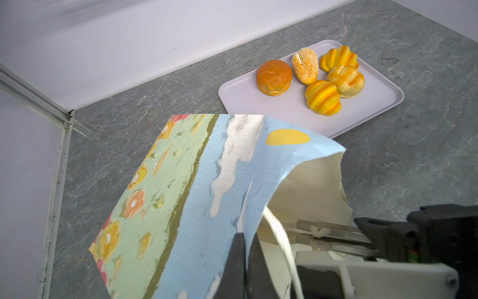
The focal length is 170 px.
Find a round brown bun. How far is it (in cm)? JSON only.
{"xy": [274, 72], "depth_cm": 41.3}
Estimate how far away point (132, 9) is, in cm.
42.6
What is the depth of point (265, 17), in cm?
56.4
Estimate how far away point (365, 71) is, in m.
0.439
